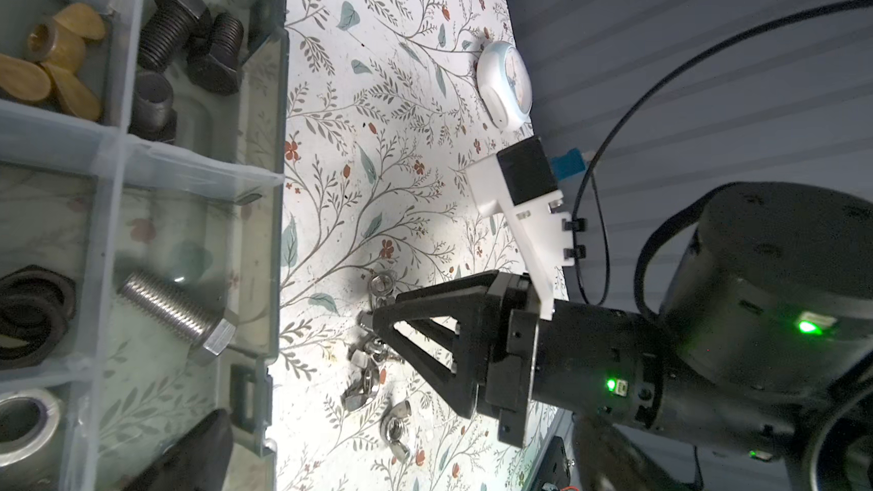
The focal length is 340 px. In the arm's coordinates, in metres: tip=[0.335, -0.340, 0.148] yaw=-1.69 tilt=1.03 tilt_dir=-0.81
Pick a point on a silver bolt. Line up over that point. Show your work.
Silver bolt: pixel (205, 330)
Going straight down, the gripper lands at: (244, 390)
Error right in the picture ~ -0.015 m
Error up in the picture ~ 0.025 m
Picture right, in the arm's axes = (cos(yaw), sin(yaw)) = (cos(-1.69), sin(-1.69)) = (-0.119, -0.993)
Picture up, in the arm's axes = (-sin(yaw), cos(yaw)) = (0.993, -0.119)
Move = error right * picture right + error up * picture up = -0.015 * (-0.119, -0.993) + 0.025 * (0.993, -0.119) = (0.027, 0.012) m
New position = tip + move = (0.335, -0.340) + (0.027, 0.012) = (0.362, -0.328) m
Distance to move = sqrt(0.027**2 + 0.012**2) = 0.030 m
Lined up before the move (within 0.02 m)? 0.030 >= 0.02, so no
